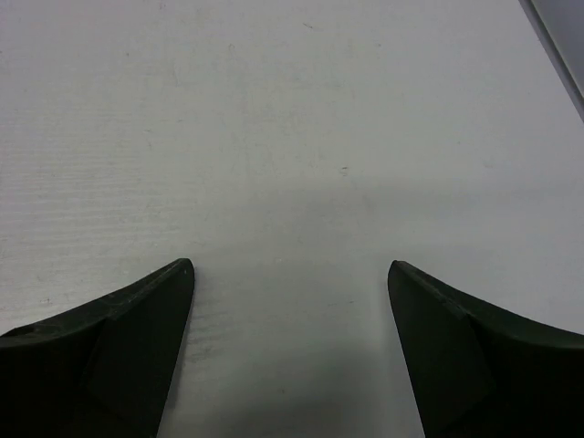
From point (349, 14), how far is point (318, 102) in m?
0.079

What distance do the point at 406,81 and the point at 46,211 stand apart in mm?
204

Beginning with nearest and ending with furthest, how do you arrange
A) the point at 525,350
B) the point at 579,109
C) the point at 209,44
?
1. the point at 525,350
2. the point at 209,44
3. the point at 579,109

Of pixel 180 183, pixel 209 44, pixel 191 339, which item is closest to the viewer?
pixel 191 339

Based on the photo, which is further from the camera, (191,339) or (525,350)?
(191,339)

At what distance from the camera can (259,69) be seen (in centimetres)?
20.0

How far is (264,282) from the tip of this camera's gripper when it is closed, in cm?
1.5

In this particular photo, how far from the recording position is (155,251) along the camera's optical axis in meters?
0.153

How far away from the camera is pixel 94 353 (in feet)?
0.246

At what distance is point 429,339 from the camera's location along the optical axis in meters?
0.106

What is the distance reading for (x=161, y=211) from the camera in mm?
160

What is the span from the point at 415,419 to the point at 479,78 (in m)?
0.208

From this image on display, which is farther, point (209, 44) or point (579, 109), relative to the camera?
point (579, 109)

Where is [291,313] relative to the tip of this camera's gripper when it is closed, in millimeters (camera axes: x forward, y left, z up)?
(5, -4, -22)

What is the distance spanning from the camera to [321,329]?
0.504ft

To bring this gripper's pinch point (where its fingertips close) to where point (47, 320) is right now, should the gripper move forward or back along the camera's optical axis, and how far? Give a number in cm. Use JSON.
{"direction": "back", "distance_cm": 6.6}

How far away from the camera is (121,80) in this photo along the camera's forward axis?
181mm

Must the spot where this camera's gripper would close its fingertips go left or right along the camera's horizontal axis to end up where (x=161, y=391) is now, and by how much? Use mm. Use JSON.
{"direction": "left", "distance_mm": 39}

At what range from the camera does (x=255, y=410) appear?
13.8 cm

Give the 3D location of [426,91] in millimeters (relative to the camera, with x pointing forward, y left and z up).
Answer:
(219, -84, 77)

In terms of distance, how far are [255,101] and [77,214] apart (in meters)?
0.102

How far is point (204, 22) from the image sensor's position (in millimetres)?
205

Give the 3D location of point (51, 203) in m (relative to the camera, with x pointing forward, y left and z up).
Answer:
(0.152, 0.102, 0.006)

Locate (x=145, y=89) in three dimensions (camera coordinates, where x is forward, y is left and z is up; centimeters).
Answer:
(18.1, 7.3, 6.5)

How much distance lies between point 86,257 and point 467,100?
22.8cm

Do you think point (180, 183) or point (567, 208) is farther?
point (567, 208)

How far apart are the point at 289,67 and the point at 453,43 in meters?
0.122
